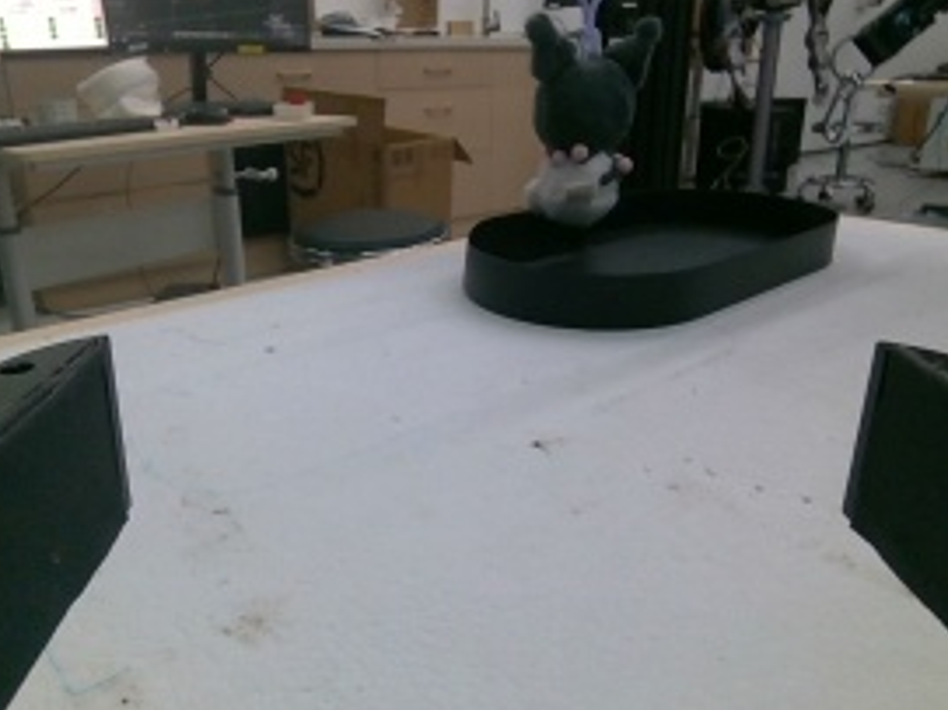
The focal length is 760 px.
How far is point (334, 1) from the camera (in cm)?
290.8
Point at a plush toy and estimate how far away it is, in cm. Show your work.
Position in the image: (585, 82)
Endpoints: (586, 225), (592, 54)
Size in the image = sqrt((592 - 586)^2 + (225 - 54)^2) = 171 px
Actual size: about 11.1 cm
Distance = focal length * actual size / size in the image = 760 * 11.1 / 171 = 49.3 cm
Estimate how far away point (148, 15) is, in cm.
176.0
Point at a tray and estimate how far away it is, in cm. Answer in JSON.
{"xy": [652, 246], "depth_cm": 55.5}
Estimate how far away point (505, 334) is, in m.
0.397
